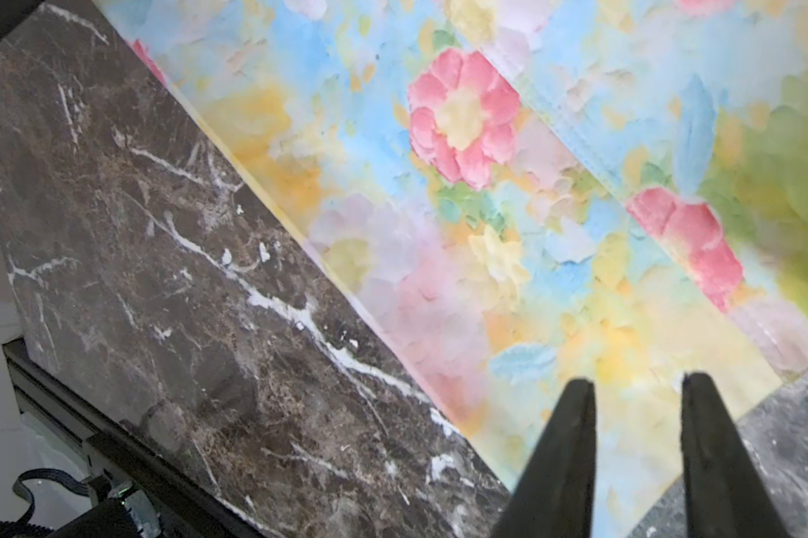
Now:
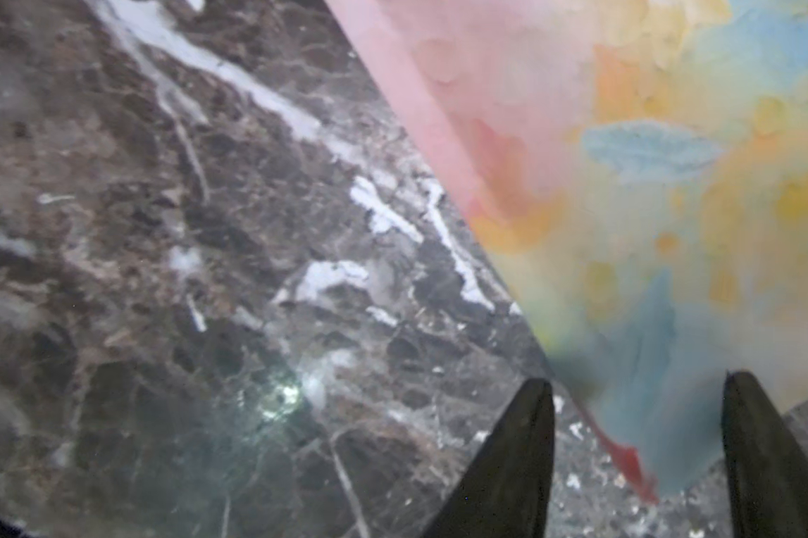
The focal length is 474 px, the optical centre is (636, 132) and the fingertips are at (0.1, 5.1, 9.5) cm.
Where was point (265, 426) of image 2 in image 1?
out of view
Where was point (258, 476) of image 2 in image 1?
out of view
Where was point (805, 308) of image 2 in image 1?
[634, 438]
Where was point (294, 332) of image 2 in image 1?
[439, 498]
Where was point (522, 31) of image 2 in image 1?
[449, 318]
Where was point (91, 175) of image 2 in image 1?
[351, 433]
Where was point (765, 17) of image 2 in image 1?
[543, 272]
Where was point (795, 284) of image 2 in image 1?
[624, 423]
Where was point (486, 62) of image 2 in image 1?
[435, 342]
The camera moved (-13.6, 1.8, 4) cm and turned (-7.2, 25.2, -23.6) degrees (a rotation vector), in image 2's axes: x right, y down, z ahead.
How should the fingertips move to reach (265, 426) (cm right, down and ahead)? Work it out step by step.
Same point in image 1: out of view, so can't triangulate
Estimated depth ≈ 12.4 cm
Right of the camera ≈ -9.7 cm
Down from the camera ≈ 7.2 cm
From the fingertips = (right, down, depth) - fingertips = (-9.7, 7.2, 12.4) - (0.1, 5.1, 9.5) = (-9.8, 2.1, 2.9) cm
Would closing now pinch that exact spot? no
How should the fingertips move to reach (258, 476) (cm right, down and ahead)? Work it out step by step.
Same point in image 1: out of view, so can't triangulate
Estimated depth ≈ 12.7 cm
Right of the camera ≈ -10.2 cm
Down from the camera ≈ 8.6 cm
From the fingertips = (right, down, depth) - fingertips = (-10.2, 8.6, 12.7) - (0.1, 5.1, 9.5) = (-10.3, 3.5, 3.2) cm
Would closing now pinch that exact spot? no
